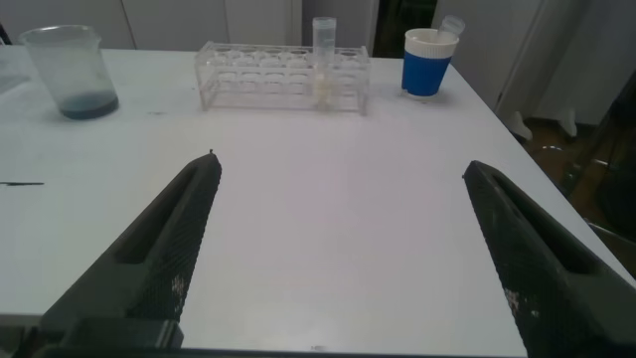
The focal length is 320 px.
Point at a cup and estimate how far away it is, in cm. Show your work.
Position in the image: (429, 49)
Endpoints: (409, 96), (435, 29)
Size in pixels = √((435 − 409)² + (96 − 29)²) = 72 px
Physical size ≈ 10.7 cm
Distance from the camera = focal length × physical size / size in pixels = 320 × 10.7 / 72 = 47.6 cm
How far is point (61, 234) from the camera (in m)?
0.284
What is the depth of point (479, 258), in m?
0.276
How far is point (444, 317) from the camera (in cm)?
23.4
